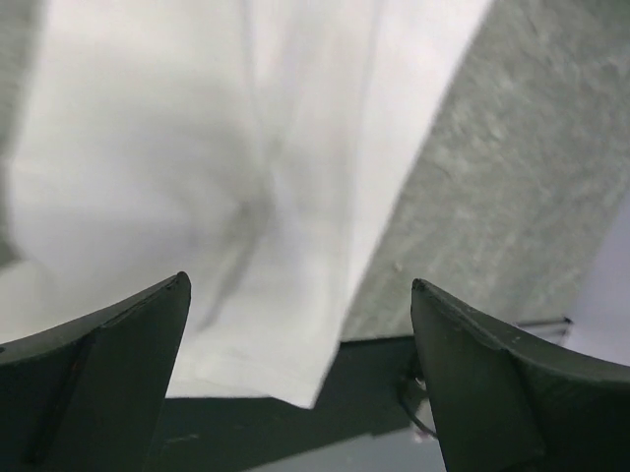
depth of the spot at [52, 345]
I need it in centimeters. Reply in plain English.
Measured from the camera, the spot at [52, 345] is 7.9 centimeters away.
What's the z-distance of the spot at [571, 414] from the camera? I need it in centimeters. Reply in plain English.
The estimated depth of the spot at [571, 414] from the camera is 5.6 centimeters.
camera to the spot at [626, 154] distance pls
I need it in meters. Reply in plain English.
Measured from the camera, the spot at [626, 154] is 0.502 meters away.
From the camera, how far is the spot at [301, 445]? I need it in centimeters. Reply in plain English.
The distance between the lens and the spot at [301, 445] is 35.8 centimeters.
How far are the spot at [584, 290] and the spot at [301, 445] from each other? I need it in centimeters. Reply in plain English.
The straight-line distance between the spot at [584, 290] and the spot at [301, 445] is 52.4 centimeters.
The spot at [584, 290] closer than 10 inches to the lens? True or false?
False
